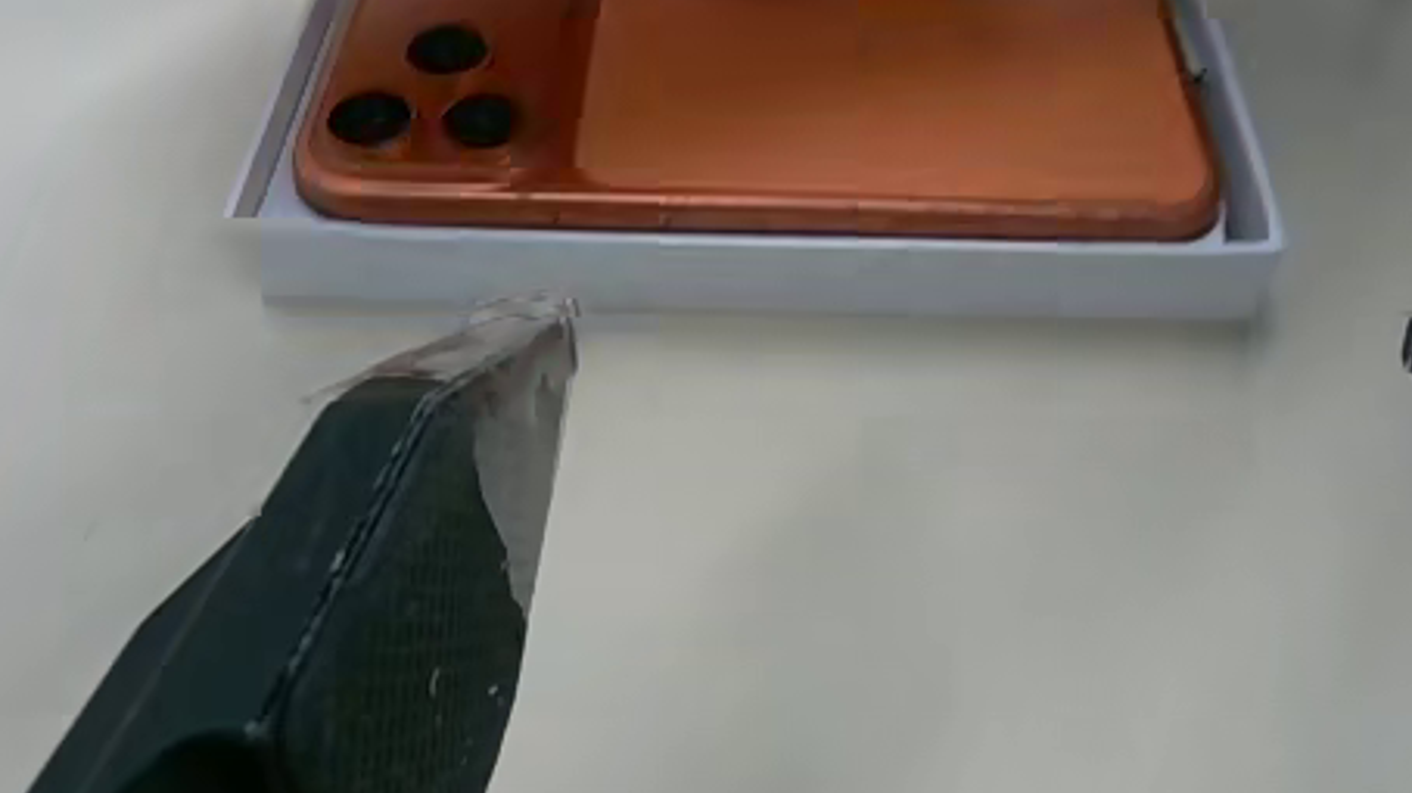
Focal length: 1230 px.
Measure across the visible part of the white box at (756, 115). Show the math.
Real size ≈ 17.5 cm
Edges: (275, 100), (1251, 132)
Size in pixels = sqrt((1251 - 275)^2 + (132 - 100)^2) = 977 px
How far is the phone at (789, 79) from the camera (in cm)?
22.2
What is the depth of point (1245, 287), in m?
0.206
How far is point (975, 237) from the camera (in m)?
0.208
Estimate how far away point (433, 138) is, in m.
0.207
